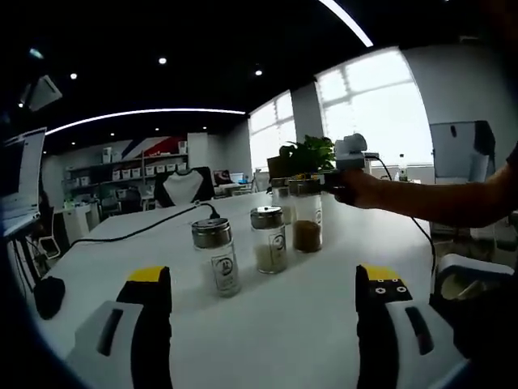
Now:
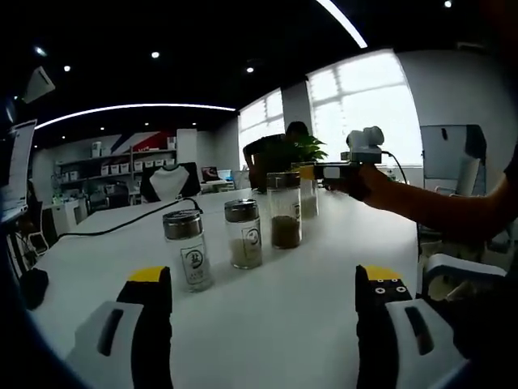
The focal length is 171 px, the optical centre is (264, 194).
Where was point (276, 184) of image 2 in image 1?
[298, 190]
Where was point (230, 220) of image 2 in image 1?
[256, 227]
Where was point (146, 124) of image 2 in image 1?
[157, 129]
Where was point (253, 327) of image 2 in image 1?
[284, 327]
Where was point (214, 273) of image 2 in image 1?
[241, 278]
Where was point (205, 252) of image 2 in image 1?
[234, 259]
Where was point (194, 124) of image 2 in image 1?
[205, 128]
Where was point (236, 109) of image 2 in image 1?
[246, 113]
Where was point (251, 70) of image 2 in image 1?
[259, 73]
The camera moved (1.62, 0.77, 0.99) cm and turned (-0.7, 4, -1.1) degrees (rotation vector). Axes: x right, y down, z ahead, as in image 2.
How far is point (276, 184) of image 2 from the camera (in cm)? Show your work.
In image 1: (298, 190)
Lens distortion: small
Without the rotation = (298, 190) rotated by (0.7, -4, 1.1) degrees = (286, 188)
Parallax in x = 286 - 276 = 10 px
Pixels from centre = 286 - 264 = 22 px
Depth = (focal length × move right - pixels from centre × move ahead) / parallax = (171 × 1.62 - 22 × 0.99) / 10 = (277.02 - 21.78) / 10 = 255.24 / 10 = 25.5 cm
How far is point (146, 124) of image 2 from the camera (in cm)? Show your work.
In image 1: (157, 129)
Lens distortion: too large to triangulate
Estimated depth ≈ 376.6 cm
